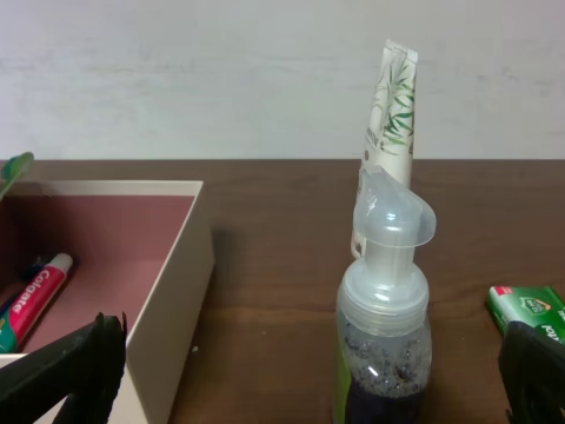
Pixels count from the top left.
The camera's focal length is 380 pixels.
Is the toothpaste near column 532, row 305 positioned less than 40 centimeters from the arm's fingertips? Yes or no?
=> Yes.
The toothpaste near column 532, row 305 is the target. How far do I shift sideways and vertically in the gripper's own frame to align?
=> Right by 17.5 centimeters; down by 12.3 centimeters.
